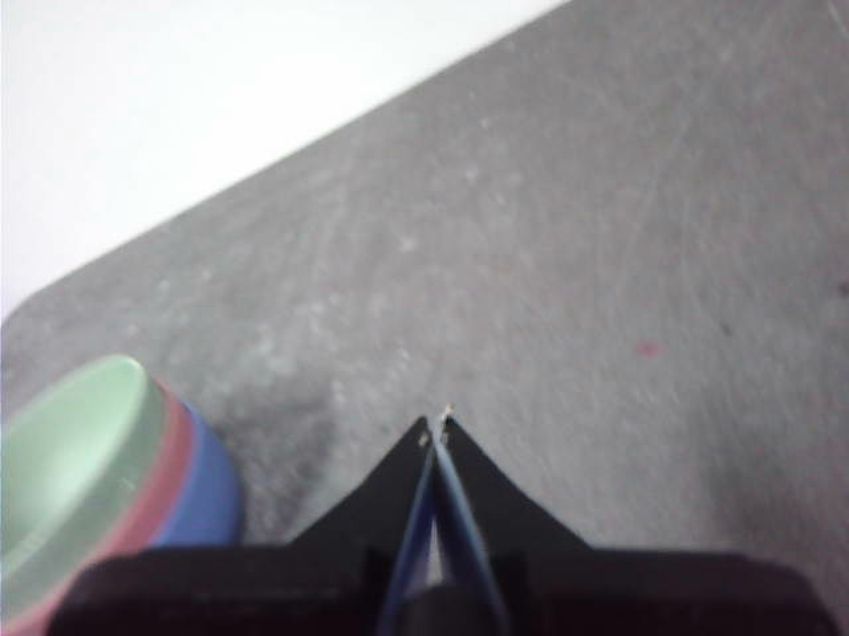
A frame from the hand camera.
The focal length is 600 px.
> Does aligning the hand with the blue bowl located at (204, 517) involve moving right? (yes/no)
no
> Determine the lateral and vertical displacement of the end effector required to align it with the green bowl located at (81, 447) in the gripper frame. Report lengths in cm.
Go 22.4 centimeters left and 14.3 centimeters down.
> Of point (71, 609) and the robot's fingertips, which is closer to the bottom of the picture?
Point (71, 609) is closer to the bottom edge than the robot's fingertips.
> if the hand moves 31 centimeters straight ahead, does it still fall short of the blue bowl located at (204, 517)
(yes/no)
no
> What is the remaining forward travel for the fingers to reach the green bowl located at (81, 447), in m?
0.211 meters in the pointing direction.
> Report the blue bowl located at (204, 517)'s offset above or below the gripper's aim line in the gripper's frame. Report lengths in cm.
Move the gripper 13.9 centimeters down.
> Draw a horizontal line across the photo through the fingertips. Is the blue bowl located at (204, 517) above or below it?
The blue bowl located at (204, 517) appears below the fingertips in the photo.
